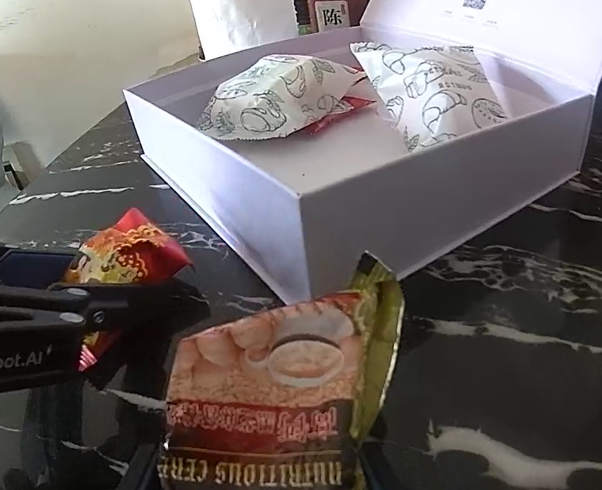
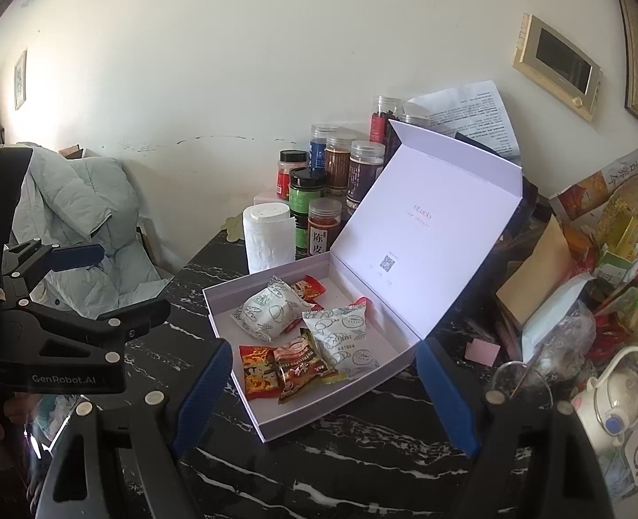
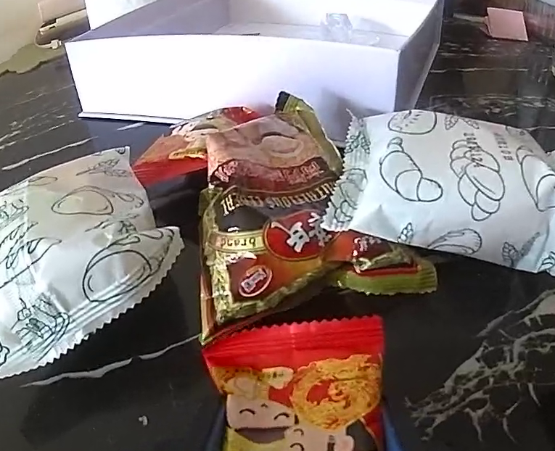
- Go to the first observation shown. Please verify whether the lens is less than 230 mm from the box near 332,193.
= Yes
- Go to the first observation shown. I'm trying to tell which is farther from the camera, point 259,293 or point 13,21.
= point 13,21
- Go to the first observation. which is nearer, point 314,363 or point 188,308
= point 314,363
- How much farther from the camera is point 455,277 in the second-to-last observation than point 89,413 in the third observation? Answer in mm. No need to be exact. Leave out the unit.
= 182
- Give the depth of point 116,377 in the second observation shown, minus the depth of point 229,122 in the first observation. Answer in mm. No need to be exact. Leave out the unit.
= -188
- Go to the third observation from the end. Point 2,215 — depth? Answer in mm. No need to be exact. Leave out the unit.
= 298
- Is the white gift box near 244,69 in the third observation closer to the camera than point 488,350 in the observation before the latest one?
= Yes
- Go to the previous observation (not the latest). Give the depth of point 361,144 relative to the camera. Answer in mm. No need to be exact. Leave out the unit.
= 428
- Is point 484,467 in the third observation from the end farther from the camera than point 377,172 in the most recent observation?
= No
